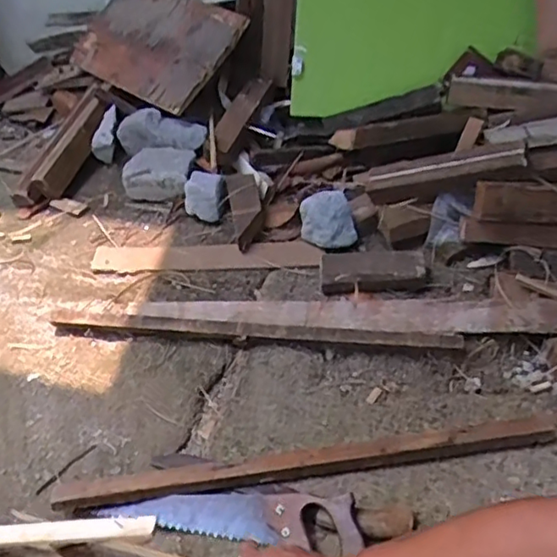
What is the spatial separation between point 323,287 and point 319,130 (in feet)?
1.192

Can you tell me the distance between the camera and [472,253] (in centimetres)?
108.9

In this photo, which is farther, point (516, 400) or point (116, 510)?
point (516, 400)

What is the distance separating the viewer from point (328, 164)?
119.6 cm

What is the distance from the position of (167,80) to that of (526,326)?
824 millimetres

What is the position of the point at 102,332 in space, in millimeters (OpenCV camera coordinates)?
(-289, 89, 1010)

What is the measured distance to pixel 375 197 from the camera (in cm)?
111.7

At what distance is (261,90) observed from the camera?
1.253 meters

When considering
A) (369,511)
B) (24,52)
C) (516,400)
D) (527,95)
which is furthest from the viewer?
(24,52)

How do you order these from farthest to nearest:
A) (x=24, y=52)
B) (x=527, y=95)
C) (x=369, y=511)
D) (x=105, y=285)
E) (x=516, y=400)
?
1. (x=24, y=52)
2. (x=527, y=95)
3. (x=105, y=285)
4. (x=516, y=400)
5. (x=369, y=511)

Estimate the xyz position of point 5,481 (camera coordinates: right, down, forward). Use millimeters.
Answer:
(-384, 285, 861)

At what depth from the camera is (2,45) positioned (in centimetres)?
152.1

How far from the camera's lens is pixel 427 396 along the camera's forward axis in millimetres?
926

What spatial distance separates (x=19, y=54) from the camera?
5.041 ft

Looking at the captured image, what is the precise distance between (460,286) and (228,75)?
0.664m

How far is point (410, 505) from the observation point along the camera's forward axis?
0.799m

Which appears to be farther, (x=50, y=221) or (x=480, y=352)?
(x=50, y=221)

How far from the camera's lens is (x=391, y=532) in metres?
0.749

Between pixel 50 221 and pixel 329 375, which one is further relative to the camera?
pixel 50 221

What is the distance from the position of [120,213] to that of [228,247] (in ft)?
0.822

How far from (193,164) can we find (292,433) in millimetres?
598

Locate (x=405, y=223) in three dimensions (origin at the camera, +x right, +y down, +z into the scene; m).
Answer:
(0.225, -0.097, 1.102)

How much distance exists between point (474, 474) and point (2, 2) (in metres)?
1.451
